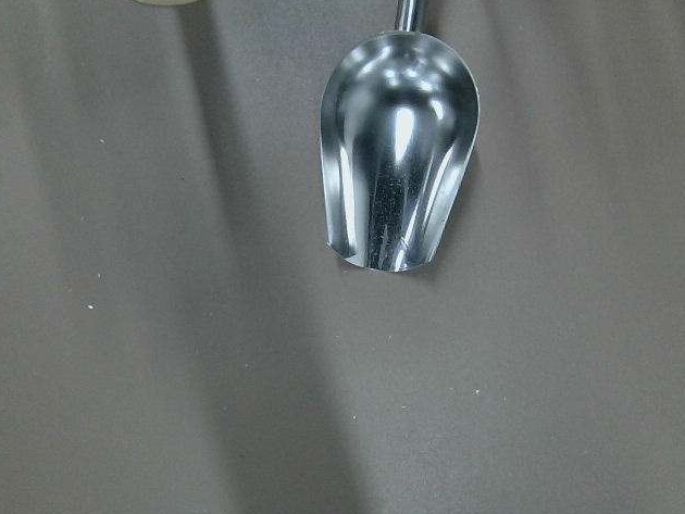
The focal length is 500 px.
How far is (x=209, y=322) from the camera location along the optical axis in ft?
1.149

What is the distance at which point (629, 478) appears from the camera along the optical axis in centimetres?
32.8

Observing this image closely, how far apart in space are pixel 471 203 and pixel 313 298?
124 millimetres

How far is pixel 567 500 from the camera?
0.331 m

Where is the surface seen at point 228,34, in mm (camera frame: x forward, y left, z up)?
(350, 79, 155)

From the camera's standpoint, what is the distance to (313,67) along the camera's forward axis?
34.6cm

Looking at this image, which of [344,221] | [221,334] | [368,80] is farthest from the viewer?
[221,334]

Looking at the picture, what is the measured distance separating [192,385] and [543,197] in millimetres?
271

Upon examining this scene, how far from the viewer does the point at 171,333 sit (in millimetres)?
352

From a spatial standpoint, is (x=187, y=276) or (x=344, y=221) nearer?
(x=344, y=221)

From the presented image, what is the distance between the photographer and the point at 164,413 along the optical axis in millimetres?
352

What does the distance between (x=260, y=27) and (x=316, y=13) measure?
0.040m

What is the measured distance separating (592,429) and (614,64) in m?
0.241

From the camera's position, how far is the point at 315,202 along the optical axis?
34.6 cm

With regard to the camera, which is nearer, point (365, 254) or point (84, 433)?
point (365, 254)

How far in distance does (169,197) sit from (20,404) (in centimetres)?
18.5

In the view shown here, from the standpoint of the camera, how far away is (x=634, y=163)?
32.9 centimetres

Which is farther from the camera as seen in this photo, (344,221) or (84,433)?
(84,433)

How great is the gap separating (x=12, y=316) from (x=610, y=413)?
41.9 centimetres

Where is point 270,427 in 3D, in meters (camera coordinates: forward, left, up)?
(0.347, 0.050, -0.118)

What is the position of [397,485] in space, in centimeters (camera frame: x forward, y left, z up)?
(34.0, -3.7, -15.4)

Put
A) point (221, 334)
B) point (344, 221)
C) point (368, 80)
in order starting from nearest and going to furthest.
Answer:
point (368, 80)
point (344, 221)
point (221, 334)

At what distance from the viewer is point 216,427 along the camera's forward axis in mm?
349
